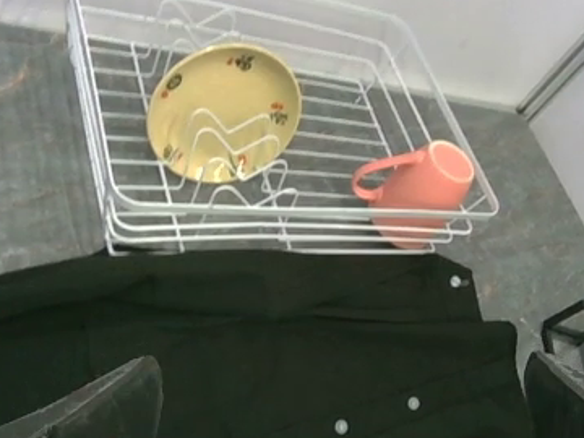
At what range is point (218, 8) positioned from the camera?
2.488 ft

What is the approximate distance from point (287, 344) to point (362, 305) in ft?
0.313

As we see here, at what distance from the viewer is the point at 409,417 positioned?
1.929ft

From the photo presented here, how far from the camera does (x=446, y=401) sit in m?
0.615

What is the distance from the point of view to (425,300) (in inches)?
26.30

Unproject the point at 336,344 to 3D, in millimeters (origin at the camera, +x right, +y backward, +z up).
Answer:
(43, -600, -120)

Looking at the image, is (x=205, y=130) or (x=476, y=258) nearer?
(x=205, y=130)

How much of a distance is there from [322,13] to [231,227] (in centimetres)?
33.2

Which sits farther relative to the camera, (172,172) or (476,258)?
(476,258)

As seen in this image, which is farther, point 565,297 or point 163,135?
point 565,297

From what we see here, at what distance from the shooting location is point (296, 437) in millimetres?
532

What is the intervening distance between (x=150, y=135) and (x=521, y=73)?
2.170ft

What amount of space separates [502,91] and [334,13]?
37.0 centimetres

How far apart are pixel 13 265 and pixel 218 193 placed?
206 mm

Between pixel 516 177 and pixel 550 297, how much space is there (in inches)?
8.25

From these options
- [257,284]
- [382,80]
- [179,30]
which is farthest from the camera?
[382,80]

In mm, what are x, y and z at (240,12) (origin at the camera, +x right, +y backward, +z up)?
(-57, -765, 236)

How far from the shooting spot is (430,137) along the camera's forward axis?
0.890 m

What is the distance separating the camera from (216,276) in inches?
22.26

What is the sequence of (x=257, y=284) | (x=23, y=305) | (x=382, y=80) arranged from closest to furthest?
(x=23, y=305) → (x=257, y=284) → (x=382, y=80)

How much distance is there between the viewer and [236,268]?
57.8 cm

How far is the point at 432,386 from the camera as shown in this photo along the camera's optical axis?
24.26 inches

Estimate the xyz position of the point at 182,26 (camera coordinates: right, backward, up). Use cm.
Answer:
(-12.1, -75.2, 21.4)
